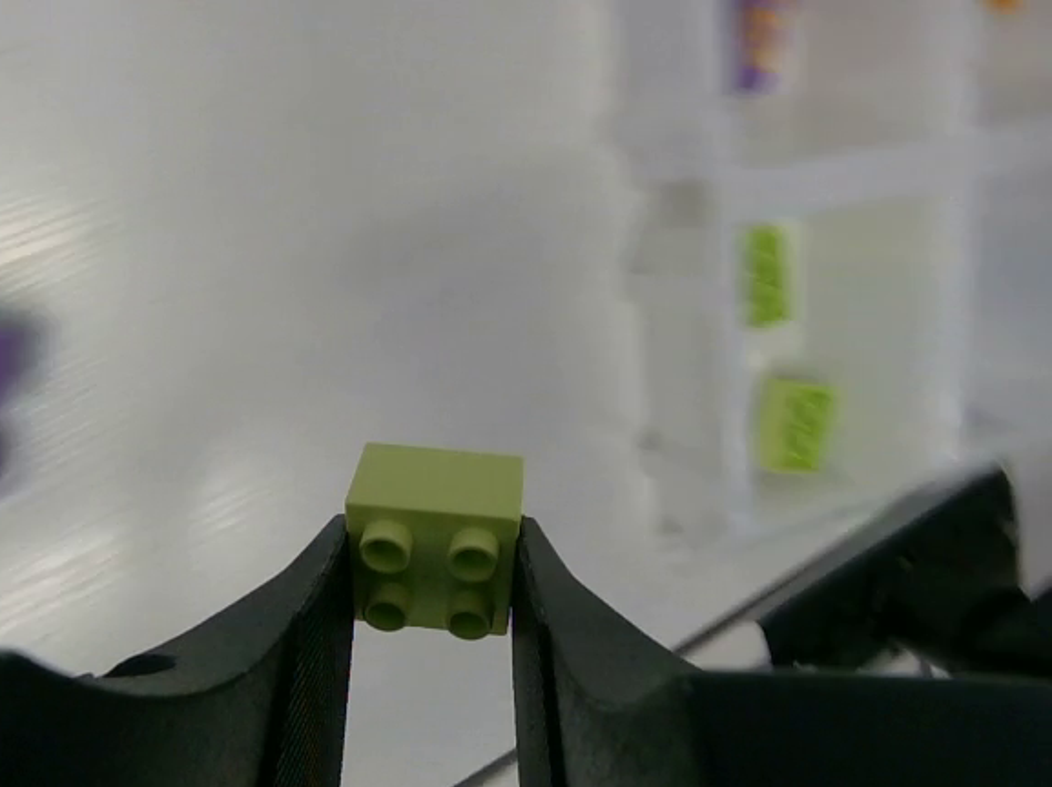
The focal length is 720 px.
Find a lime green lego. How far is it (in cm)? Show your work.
Pixel: (436, 543)
Edges: (421, 626), (439, 449)
Size in the image = √((439 − 421)² + (626 − 449)²) = 178 px
Physical size ≈ 3.5 cm
Depth = focal length × physical size ÷ size in the image = 720 × 3.5 ÷ 178 = 14.2 cm
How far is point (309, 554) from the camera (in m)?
0.12
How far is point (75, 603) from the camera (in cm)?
29.9
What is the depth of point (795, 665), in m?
0.43
